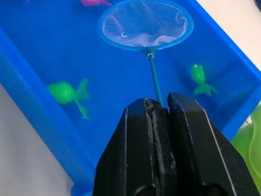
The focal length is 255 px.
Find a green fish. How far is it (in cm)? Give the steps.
Position in the image: (199, 77)
Edges: (191, 67), (207, 95)
Apparent span = sqrt((207 - 191)**2 + (95 - 67)**2) = 32 px
Physical span ~ 3.7 cm
Distance = focal length * physical span / apparent span = 255 * 3.7 / 32 = 29.5 cm
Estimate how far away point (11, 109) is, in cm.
21.6
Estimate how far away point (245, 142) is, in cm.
22.1
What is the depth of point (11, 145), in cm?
20.4
